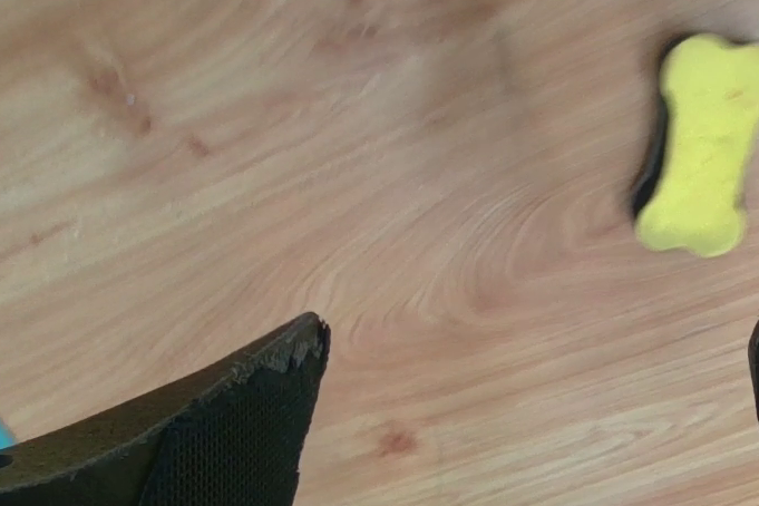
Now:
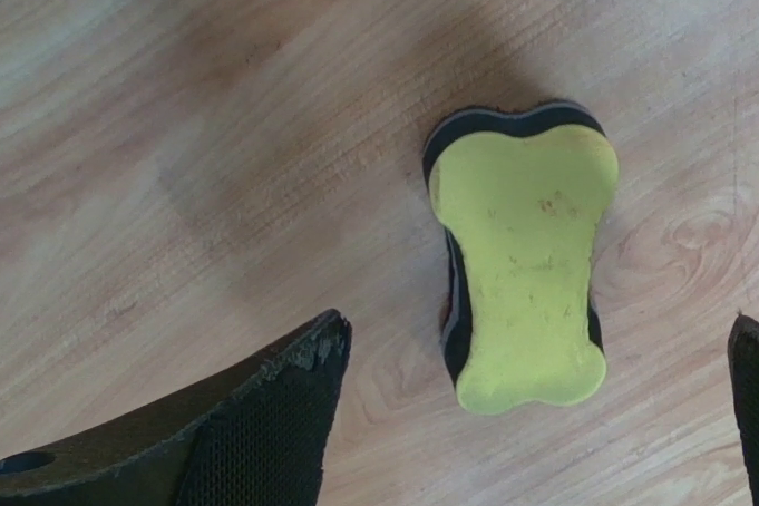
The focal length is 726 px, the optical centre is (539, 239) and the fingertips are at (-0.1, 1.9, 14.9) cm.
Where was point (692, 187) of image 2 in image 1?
out of view
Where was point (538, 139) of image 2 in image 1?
[737, 52]
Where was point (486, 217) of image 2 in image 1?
[691, 95]
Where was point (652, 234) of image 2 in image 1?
out of view
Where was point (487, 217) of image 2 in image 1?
[692, 95]
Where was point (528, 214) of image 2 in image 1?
[718, 100]
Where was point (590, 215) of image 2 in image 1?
out of view
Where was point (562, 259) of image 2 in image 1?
[732, 137]
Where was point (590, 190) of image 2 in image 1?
out of view
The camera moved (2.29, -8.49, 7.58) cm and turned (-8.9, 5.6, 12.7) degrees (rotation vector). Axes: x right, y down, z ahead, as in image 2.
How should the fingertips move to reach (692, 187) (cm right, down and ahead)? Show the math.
Same point in image 1: out of view, so can't triangulate
Depth ≈ 17.5 cm
Right of the camera = (x - centre x) * depth / focal length = (692 - 539) * 17.5 / 726 = 3.7 cm
Down from the camera = (y - centre y) * depth / focal length = (187 - 239) * 17.5 / 726 = -1.3 cm
From the fingertips = (right, down, depth) - fingertips = (3.7, -1.3, 17.5) - (-0.1, 1.9, 14.9) = (3.8, -3.2, 2.6) cm
Between the fingers? no
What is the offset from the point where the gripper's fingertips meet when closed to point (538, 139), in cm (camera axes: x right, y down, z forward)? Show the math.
Same point in image 1: (737, 52)
Lens distortion: small
With the camera's turn undone = (737, 52) rotated by (8.9, -5.6, -12.7) degrees = (612, -102)
Parallax in y = -102 - 139 = -241 px
Pixels from centre = -102 - 239 = -341 px
Depth = (focal length * move down - pixels from centre * move ahead) / parallax = (726 * (-8.49) - (-341) * 7.58) / (-241) = (-6163.74 - (-2584.78)) / (-241) = -3578.96 / (-241) = 14.9 cm
Right of the camera = (x - centre x) * depth / focal length = (538 - 539) * 14.9 / 726 = 0.0 cm
Down from the camera = (y - centre y) * depth / focal length = (139 - 239) * 14.9 / 726 = -2.1 cm
From the fingertips = (right, down, depth) - fingertips = (0.0, -2.1, 14.9) - (-0.1, 1.9, 14.9) = (0.1, -4.0, 0.0) cm
Between the fingers? no
